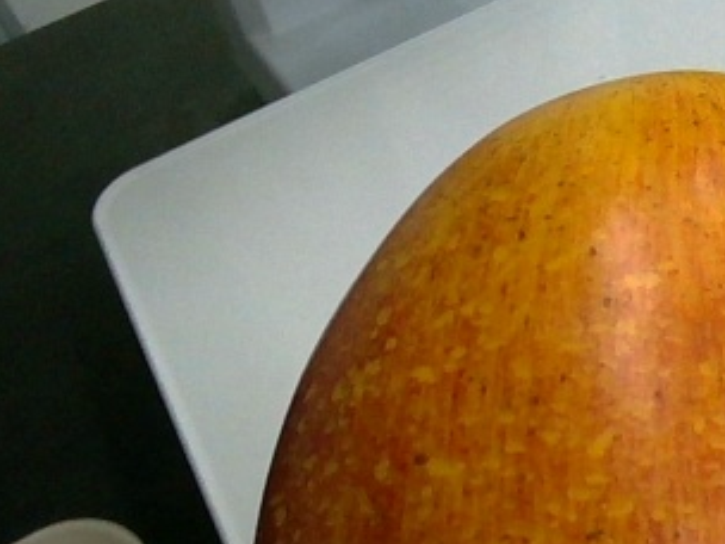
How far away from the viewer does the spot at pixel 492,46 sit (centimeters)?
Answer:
34 centimeters
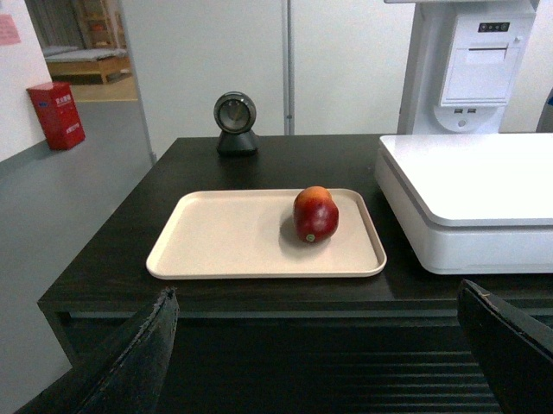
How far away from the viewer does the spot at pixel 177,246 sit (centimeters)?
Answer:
48 centimeters
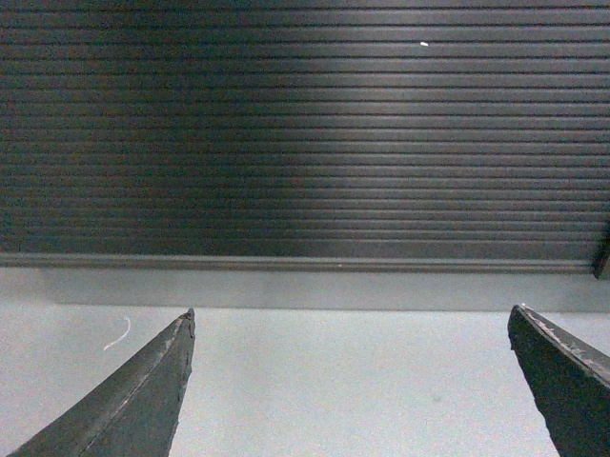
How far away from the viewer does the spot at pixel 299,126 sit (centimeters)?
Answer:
66 centimeters
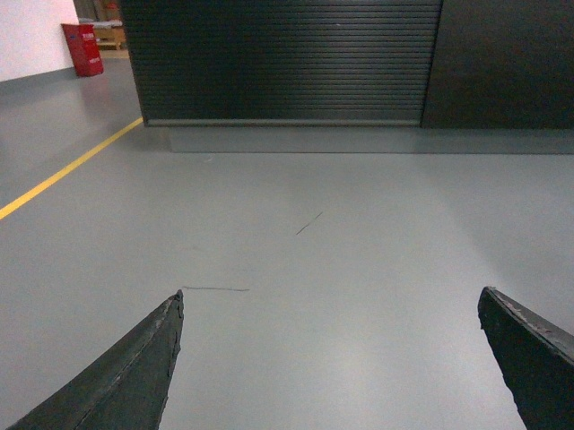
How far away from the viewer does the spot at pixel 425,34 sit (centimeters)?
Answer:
154 centimeters
